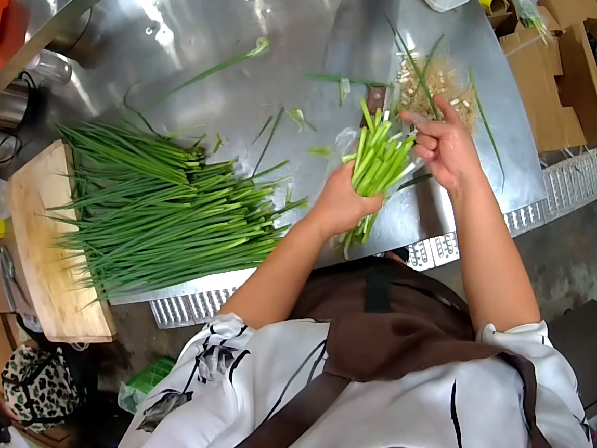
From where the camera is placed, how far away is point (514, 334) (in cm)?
27.8

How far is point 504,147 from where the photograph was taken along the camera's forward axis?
457mm

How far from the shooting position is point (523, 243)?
1.195 meters

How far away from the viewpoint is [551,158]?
3.674 feet

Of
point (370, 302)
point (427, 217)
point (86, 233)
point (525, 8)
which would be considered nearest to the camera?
point (370, 302)

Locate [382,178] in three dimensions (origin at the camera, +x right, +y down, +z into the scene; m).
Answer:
(0.108, -0.058, 0.401)

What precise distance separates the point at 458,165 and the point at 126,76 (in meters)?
0.651

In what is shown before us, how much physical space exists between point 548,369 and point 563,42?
1346 millimetres

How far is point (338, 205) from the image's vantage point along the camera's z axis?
0.417m

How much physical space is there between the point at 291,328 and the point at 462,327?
0.824ft

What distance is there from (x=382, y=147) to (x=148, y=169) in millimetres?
423

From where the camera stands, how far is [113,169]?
0.581 metres

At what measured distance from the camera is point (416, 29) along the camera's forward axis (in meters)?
0.457

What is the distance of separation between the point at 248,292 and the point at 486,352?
0.277 metres

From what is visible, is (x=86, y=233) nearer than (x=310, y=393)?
No

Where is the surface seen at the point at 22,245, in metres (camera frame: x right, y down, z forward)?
(-0.764, 0.083, 0.645)

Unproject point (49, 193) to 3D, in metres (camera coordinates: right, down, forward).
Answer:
(-0.598, -0.055, 0.600)

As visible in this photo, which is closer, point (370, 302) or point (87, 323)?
point (370, 302)

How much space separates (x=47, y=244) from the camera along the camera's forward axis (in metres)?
0.625

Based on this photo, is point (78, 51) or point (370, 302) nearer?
point (370, 302)

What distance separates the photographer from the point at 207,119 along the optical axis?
1.772 ft

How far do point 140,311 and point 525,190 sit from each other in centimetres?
176.0

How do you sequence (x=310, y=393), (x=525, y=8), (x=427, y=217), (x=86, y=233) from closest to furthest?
1. (x=310, y=393)
2. (x=427, y=217)
3. (x=86, y=233)
4. (x=525, y=8)
